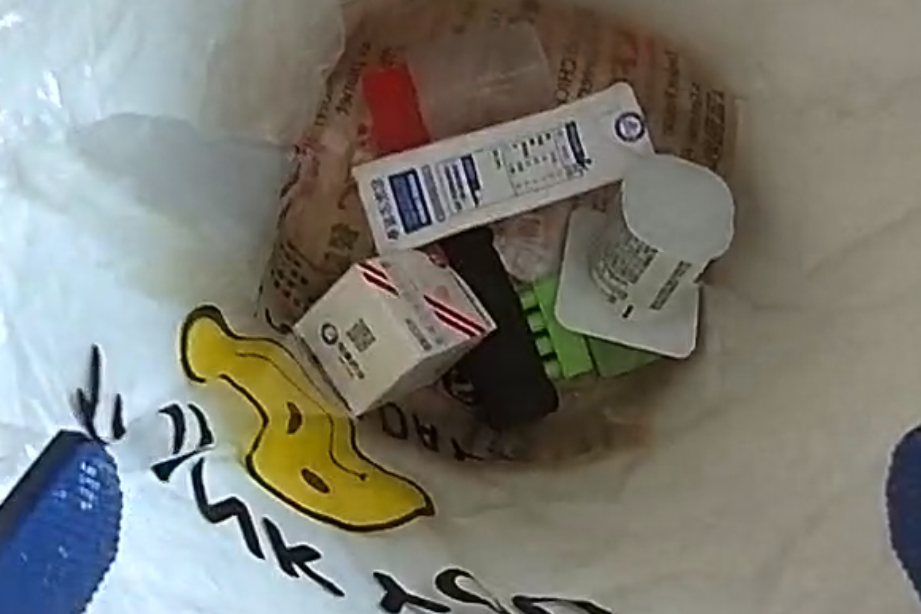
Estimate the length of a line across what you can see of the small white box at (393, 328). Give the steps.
True span ≈ 5.2 cm
Opposite edges: (349, 268), (431, 379)
Span in pixels = √((431 − 349)² + (379 − 268)²) = 138 px
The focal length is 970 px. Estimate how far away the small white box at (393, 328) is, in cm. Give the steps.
Depth = focal length × true span / span in pixels = 970 × 5.2 / 138 = 36.6 cm
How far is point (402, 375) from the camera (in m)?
0.35
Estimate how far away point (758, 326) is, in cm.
35.6
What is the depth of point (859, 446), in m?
0.25
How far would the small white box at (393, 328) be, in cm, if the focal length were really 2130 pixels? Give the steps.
Depth = focal length × true span / span in pixels = 2130 × 5.2 / 138 = 80.3 cm
